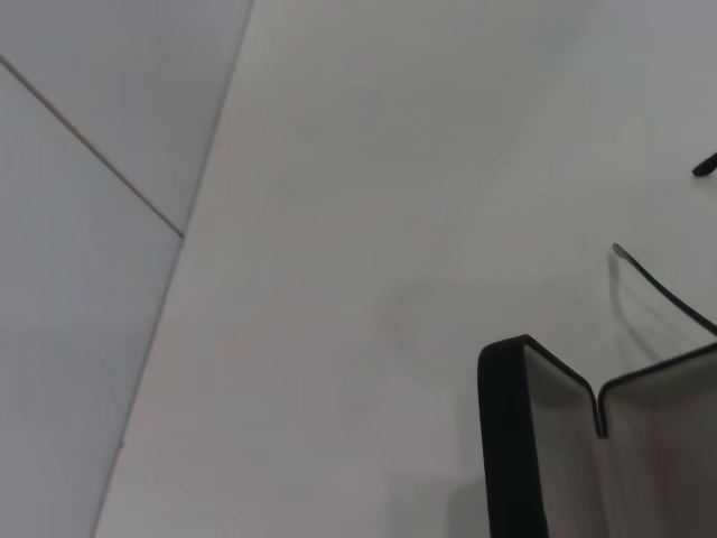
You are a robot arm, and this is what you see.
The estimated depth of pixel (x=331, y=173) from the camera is 42.4 cm.
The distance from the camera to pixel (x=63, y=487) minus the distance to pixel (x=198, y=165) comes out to -13.0 cm.
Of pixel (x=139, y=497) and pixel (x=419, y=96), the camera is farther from pixel (x=419, y=96).
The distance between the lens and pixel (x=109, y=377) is 37.2 cm.
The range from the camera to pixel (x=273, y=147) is 45.6 cm.
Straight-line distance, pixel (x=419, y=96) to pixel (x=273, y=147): 10.2 cm.
